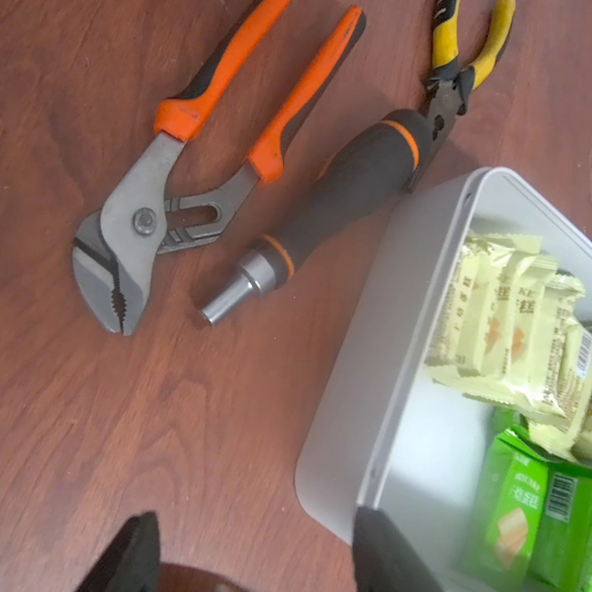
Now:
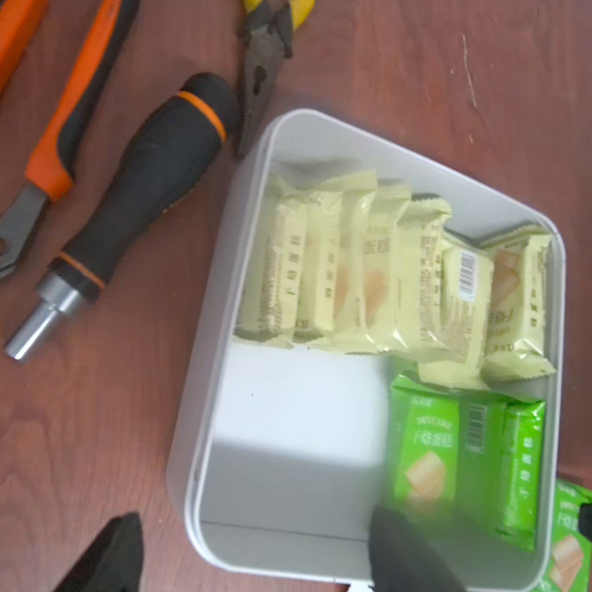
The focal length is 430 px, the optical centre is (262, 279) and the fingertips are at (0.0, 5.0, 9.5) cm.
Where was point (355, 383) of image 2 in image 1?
[461, 425]
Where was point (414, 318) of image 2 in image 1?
[540, 379]
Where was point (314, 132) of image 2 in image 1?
[501, 189]
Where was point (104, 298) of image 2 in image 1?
[283, 287]
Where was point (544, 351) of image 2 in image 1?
out of view
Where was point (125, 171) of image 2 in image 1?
[333, 177]
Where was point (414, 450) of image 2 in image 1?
[508, 503]
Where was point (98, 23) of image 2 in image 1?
[334, 41]
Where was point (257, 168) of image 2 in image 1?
[461, 208]
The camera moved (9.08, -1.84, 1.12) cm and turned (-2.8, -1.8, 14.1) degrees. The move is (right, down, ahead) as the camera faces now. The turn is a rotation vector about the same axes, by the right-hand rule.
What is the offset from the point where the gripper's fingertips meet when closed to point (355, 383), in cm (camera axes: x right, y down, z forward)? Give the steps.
In image 1: (461, 425)
Lens distortion: small
Corrected for the turn = (461, 425) rotated by (2.8, 1.8, -14.1) degrees = (502, 350)
Disparity in x = 502 − 355 = 147 px
Pixels from centre = 502 − 262 = 240 px
Depth = (focal length × move right − pixels from centre × move ahead) ÷ disparity = (430 × 9.08 − 240 × 1.12) ÷ 147 = (3904.4 − 268.8) ÷ 147 = 3635.6 ÷ 147 = 24.7 cm
Right of the camera ≈ 5.4 cm
Down from the camera ≈ 5.6 cm
Offset = (right, down, depth) − fingertips = (5.4, 5.6, 24.7) − (0.0, 5.0, 9.5) = (5.4, 0.6, 15.2) cm
Between the fingers? no
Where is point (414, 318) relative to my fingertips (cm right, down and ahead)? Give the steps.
In image 1: (540, 379)
Lens distortion: small
Corrected for the turn = (540, 379) rotated by (2.8, 1.8, -14.1) degrees = (571, 286)
Disparity in x = 571 − 414 = 157 px
Pixels from centre = 571 − 262 = 309 px
Depth = (focal length × move right − pixels from centre × move ahead) ÷ disparity = (430 × 9.08 − 309 × 1.12) ÷ 157 = (3904.4 − 346.08) ÷ 157 = 3558.32 ÷ 157 = 22.7 cm
Right of the camera ≈ 8.0 cm
Down from the camera ≈ 1.9 cm
Offset = (right, down, depth) − fingertips = (8.0, 1.9, 22.7) − (0.0, 5.0, 9.5) = (8.0, -3.1, 13.2) cm
Between the fingers? no
